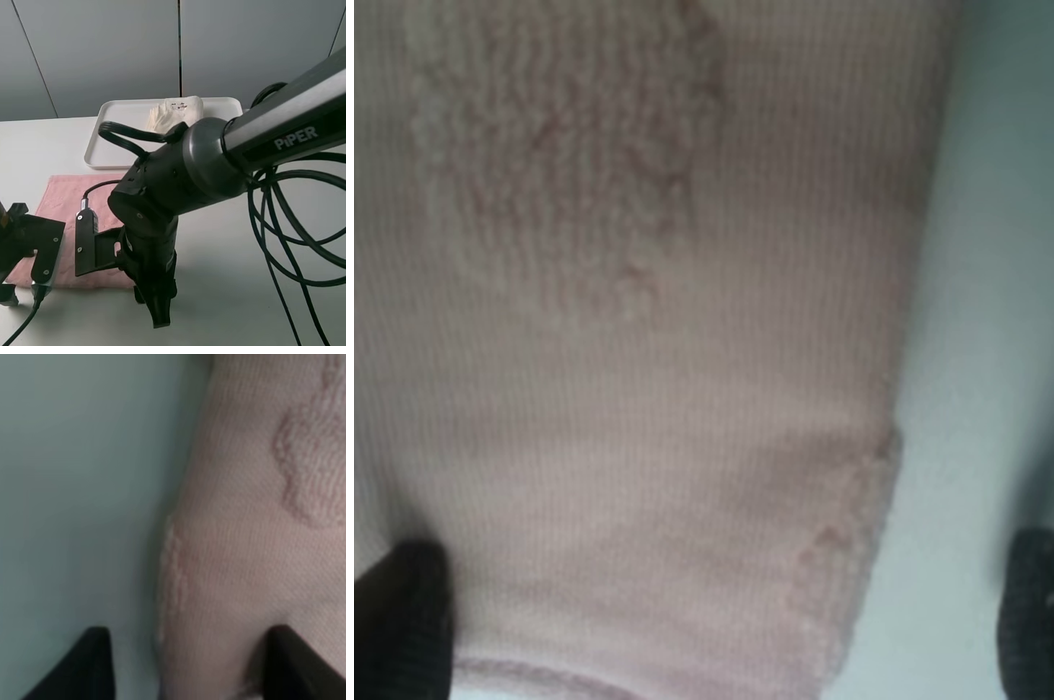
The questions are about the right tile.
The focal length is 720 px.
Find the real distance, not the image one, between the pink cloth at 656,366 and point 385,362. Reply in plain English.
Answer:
As the crow flies, the pink cloth at 656,366 to point 385,362 is 3.0 centimeters.
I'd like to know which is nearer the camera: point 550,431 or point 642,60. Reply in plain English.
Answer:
Weighing point 550,431 against point 642,60 for camera distance, the nearer is point 642,60.
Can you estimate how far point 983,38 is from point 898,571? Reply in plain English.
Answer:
A straight line from point 898,571 to point 983,38 would be 6.9 centimeters long.
